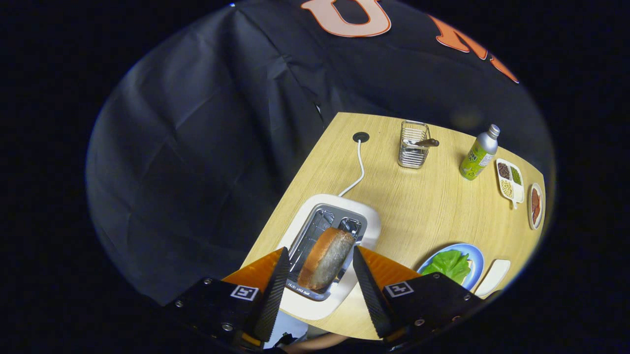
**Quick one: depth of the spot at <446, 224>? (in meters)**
I'd say 0.281 meters.

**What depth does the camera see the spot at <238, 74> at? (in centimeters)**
Maybe 47.6 centimeters.

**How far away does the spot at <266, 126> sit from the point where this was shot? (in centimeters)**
73.6 centimeters, roughly.

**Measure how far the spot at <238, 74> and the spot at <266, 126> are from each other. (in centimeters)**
Roughly 34.5 centimeters in a straight line.

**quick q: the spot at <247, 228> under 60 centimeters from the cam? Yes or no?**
No

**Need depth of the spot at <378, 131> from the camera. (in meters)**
Its depth is about 0.503 meters.

